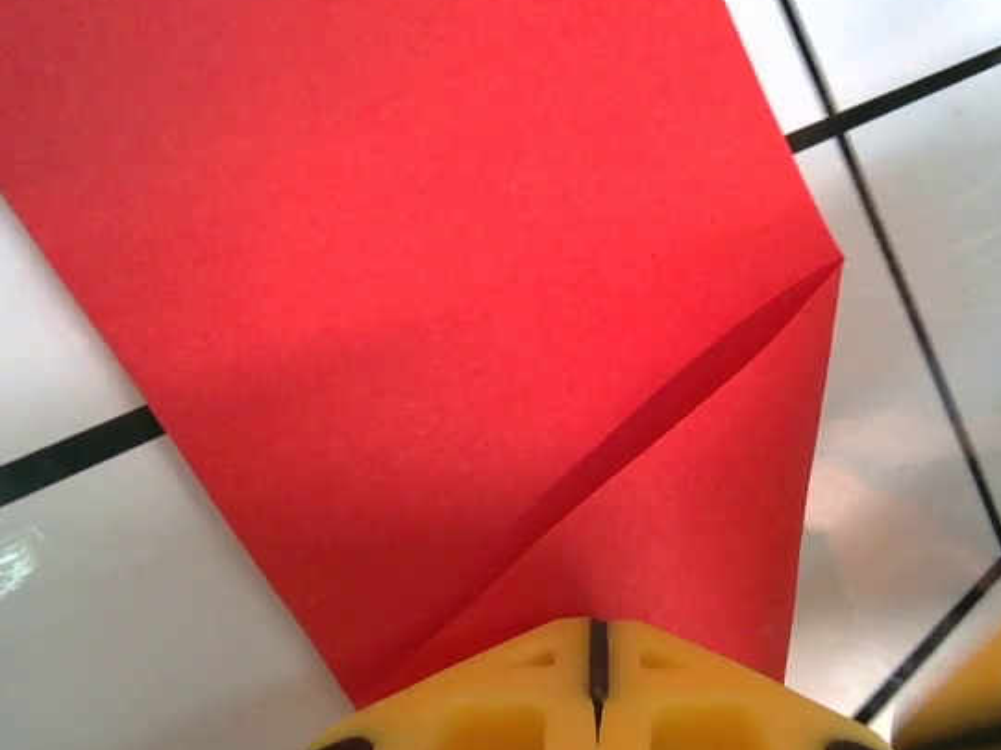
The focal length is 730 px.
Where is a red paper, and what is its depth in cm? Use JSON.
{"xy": [441, 234], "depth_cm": 10.1}
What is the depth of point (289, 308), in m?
0.091
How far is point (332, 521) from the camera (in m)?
0.091
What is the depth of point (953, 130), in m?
0.165
